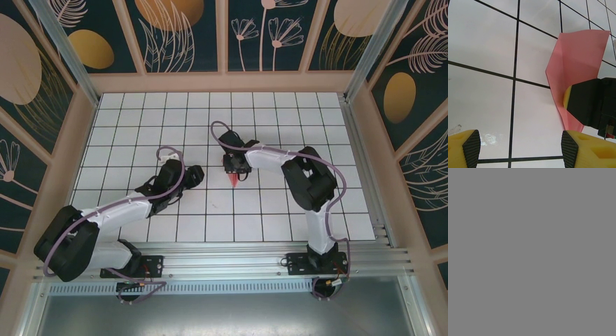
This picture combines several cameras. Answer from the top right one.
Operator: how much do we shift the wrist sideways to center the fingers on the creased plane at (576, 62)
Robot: right by 9.7 cm
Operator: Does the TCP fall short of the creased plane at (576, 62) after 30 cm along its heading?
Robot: no
